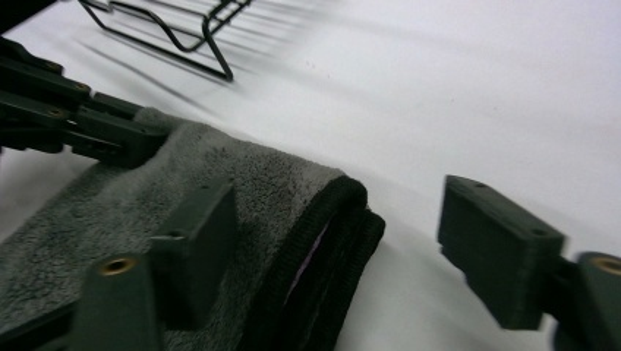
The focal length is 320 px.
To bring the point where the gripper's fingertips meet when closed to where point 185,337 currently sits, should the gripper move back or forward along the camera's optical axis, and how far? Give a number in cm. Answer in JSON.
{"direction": "back", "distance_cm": 2.8}

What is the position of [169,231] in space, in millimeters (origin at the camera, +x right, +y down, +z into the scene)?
(-30, 12, 67)

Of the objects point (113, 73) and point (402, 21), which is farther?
point (113, 73)

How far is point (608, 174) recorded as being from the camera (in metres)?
0.123

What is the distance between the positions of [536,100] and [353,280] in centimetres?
12.3

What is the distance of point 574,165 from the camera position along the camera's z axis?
12.8 cm

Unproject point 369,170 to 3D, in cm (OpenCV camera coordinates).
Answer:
(2.8, -0.2, 15.0)

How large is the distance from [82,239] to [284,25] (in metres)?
0.191

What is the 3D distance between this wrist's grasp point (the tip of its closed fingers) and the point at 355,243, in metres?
0.021

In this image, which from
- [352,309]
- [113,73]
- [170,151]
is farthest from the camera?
[113,73]

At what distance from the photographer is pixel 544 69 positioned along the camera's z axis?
15.8 cm

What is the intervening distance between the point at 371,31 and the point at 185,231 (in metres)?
0.190

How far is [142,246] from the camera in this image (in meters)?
0.112

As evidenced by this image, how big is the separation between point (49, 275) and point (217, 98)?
5.18 inches

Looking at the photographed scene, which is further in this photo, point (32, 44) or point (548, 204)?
point (32, 44)

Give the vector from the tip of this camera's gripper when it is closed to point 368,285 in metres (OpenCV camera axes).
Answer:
(0.014, 0.036, 0.009)

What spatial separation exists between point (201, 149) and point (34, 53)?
313mm

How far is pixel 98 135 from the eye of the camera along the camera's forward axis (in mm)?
156

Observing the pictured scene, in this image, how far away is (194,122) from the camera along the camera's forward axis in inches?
6.51

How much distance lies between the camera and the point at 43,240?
0.432 feet

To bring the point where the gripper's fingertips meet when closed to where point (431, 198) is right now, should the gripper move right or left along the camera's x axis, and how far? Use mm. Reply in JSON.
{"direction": "right", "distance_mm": 43}

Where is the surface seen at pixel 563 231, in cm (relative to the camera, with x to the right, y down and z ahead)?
(9.3, 2.1, 11.6)

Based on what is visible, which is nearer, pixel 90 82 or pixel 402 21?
pixel 402 21

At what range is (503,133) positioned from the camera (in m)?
0.144

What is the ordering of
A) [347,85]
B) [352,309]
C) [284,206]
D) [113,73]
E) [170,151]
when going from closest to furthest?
1. [284,206]
2. [352,309]
3. [170,151]
4. [347,85]
5. [113,73]

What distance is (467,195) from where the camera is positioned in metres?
0.081

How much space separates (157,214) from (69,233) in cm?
4.4
